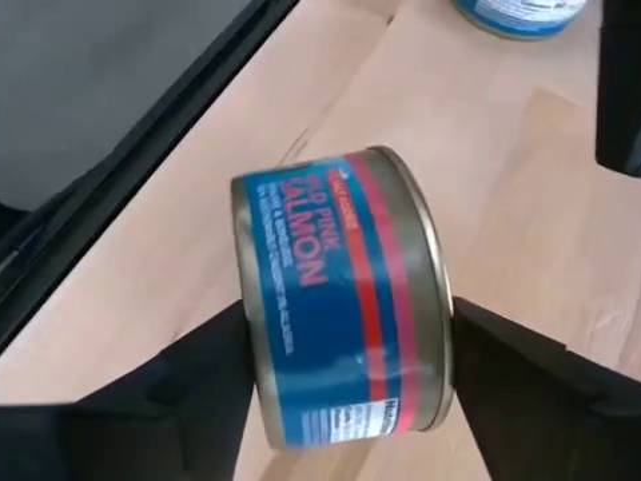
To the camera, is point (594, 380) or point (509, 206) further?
point (509, 206)

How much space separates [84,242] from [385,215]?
0.437ft

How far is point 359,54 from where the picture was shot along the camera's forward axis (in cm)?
23.5

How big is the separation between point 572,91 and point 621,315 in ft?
0.421

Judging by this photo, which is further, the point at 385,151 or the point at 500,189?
the point at 500,189

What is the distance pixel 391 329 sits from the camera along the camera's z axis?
0.089 m

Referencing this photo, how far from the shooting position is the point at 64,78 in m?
1.204

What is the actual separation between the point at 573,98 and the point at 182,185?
21.3 centimetres

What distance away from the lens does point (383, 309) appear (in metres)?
0.090

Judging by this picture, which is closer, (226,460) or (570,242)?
(226,460)

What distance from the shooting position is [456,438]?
0.158 metres

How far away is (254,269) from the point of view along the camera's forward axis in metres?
0.092

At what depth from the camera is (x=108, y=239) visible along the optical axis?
0.574 ft

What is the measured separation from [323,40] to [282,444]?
20.9cm

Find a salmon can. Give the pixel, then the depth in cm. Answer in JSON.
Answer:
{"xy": [341, 294], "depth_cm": 9.0}

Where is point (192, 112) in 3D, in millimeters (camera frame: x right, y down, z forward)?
(-61, -60, 205)

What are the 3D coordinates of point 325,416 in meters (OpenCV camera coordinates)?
(0.001, 0.038, 0.094)

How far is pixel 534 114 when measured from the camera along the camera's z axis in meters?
0.231
